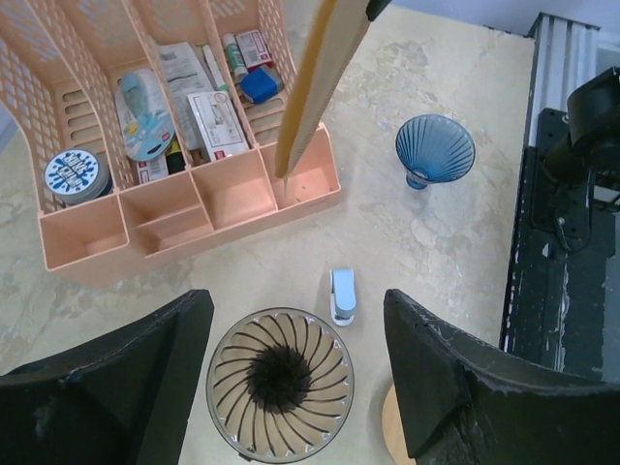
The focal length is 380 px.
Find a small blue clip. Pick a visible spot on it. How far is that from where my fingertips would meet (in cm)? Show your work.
Where the fingertips would meet: at (294, 299), depth ~ 14.8 cm
Small blue clip: at (343, 281), depth ~ 42.8 cm
Forward = object depth - fingertip depth = 42.8 - 14.8 = 28.0 cm
Right of the fingertips ~ 4.0 cm
Down from the fingertips ~ 2.7 cm
Distance = sqrt(forward**2 + right**2 + down**2) = sqrt(28.0**2 + 4.0**2 + 2.7**2) = 28.4 cm
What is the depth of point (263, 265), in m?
0.47
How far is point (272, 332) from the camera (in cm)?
31.5
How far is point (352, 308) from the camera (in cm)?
40.4
